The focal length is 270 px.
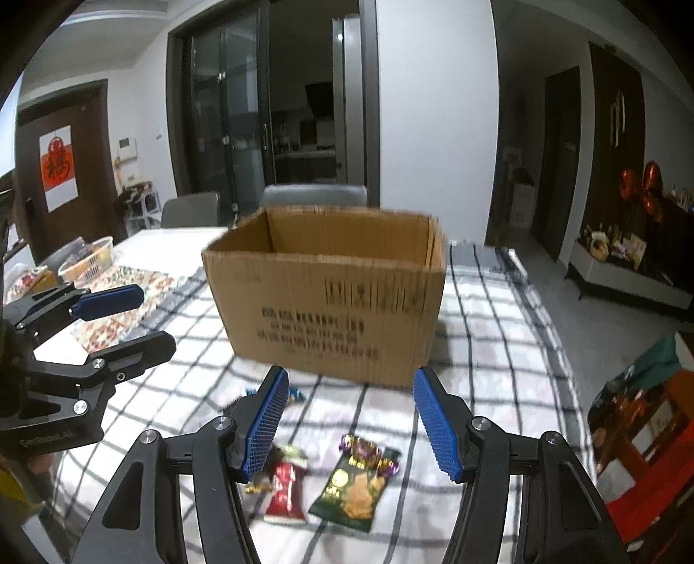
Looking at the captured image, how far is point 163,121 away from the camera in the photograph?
1304mm

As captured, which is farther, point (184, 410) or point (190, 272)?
point (190, 272)

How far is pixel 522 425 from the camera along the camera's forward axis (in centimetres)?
22.1

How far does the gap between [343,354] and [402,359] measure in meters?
0.059

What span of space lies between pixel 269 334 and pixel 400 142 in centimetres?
124.2

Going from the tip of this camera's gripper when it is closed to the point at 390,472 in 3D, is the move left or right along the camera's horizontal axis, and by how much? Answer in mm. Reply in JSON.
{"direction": "right", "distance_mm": 32}

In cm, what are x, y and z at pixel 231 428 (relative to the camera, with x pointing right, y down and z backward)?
(-3.8, 4.2, -7.3)

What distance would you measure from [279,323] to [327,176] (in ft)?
11.101

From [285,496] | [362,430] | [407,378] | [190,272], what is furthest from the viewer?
[190,272]

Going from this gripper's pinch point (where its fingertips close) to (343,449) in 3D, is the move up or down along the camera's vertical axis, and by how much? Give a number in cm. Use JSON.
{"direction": "down", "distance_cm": 9.3}

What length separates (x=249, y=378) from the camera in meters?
0.295

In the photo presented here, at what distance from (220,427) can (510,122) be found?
12.871 ft

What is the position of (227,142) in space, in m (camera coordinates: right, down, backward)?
(-0.844, -1.063, -1.450)

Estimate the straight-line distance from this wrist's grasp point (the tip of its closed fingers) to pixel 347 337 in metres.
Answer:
0.118

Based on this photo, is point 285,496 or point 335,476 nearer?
point 285,496

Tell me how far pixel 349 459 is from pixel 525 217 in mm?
3560

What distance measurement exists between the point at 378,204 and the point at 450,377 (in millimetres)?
1243

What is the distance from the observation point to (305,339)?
0.264 meters

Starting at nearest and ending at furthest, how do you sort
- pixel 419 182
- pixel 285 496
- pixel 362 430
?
pixel 285 496 → pixel 362 430 → pixel 419 182

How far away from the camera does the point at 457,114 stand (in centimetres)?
98.5

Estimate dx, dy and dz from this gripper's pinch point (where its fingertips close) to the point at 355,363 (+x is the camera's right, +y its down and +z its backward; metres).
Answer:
(0.003, 0.029, -0.138)

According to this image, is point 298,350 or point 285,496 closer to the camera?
point 285,496

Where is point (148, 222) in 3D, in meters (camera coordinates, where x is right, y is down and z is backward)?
(-1.647, -0.624, -1.655)

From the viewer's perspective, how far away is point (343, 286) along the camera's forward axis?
214 mm

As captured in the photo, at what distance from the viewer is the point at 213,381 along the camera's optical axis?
0.944ft

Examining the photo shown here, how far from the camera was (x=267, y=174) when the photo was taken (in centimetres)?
151.6

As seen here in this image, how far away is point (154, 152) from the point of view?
1.472m
